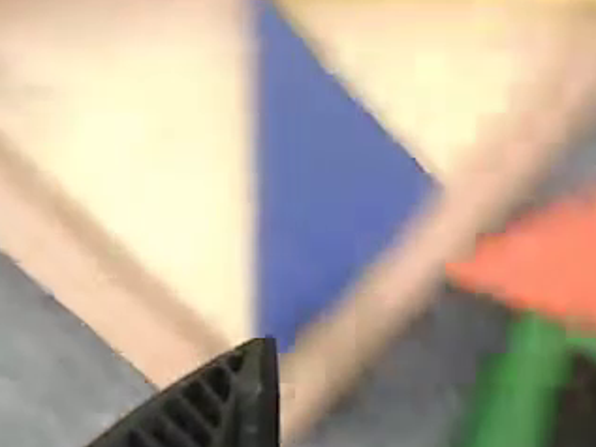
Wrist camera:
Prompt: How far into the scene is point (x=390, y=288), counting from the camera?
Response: The camera is 15.7 cm from point (x=390, y=288).

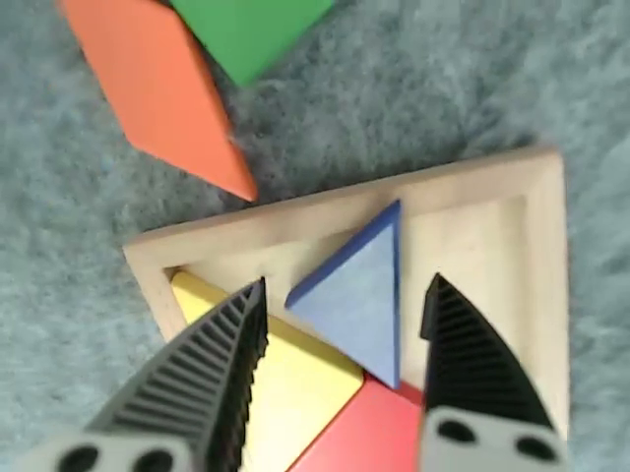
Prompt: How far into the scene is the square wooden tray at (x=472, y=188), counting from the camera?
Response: The camera is 11.6 cm from the square wooden tray at (x=472, y=188).

